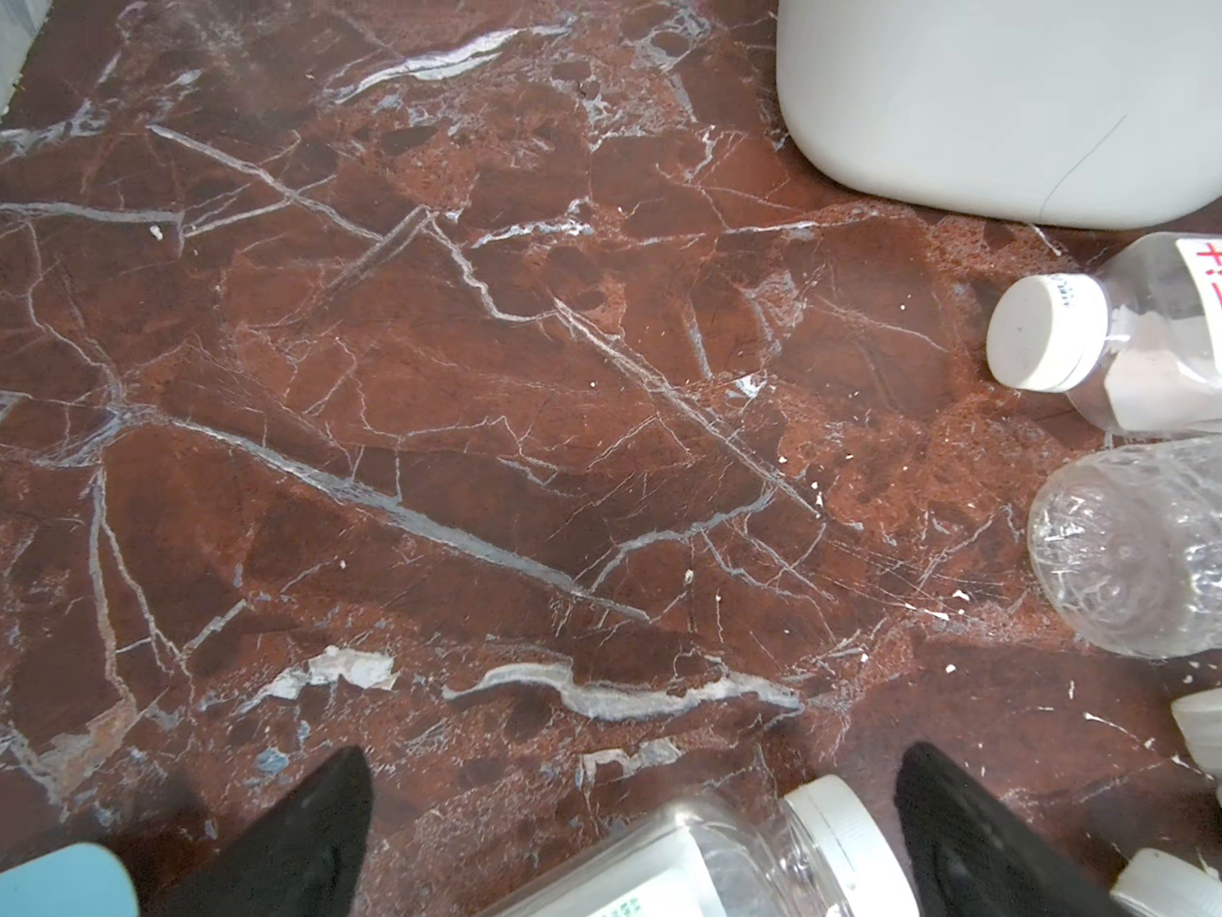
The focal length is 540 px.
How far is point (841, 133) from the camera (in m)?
0.222
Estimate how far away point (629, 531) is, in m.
0.207
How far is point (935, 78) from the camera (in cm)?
18.7
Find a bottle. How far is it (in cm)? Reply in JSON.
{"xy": [1212, 335], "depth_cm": 17.8}
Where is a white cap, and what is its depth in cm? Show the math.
Location: (825, 805)
Opposite edges: (833, 875), (889, 844)
Apparent span = √((889 − 833)² + (875 − 844)²) = 64 px
Actual span ≈ 1.7 cm
Depth = focal length × actual span ÷ apparent span = 540 × 1.7 ÷ 64 = 14.3 cm
